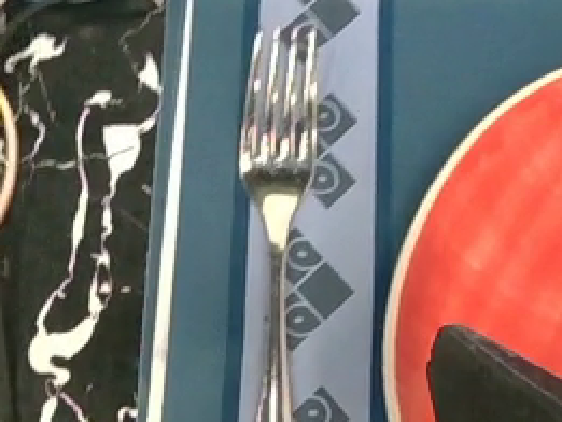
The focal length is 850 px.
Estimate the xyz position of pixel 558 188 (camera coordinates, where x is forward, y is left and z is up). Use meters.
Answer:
(0.301, -0.095, 0.008)

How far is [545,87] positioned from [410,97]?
47 millimetres

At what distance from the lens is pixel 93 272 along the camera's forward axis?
0.292 metres

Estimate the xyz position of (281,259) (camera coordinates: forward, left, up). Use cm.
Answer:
(29.5, 0.1, -1.7)

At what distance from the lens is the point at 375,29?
0.322 meters

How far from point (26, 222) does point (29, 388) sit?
2.29 inches

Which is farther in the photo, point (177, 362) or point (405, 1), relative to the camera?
point (405, 1)

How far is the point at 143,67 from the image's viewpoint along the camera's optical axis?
311mm

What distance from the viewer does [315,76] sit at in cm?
31.4

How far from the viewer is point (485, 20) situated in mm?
327

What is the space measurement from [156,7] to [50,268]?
0.106 meters

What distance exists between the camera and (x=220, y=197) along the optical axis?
301 millimetres

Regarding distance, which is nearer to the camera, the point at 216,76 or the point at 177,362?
the point at 177,362

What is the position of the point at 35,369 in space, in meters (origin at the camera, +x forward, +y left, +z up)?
(0.282, 0.085, -0.054)

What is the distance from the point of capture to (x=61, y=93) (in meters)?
0.305

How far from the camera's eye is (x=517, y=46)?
327 mm

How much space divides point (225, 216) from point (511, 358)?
18.1 centimetres

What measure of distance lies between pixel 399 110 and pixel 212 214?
0.079 meters

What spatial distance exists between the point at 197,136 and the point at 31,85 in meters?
0.064

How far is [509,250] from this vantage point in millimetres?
294
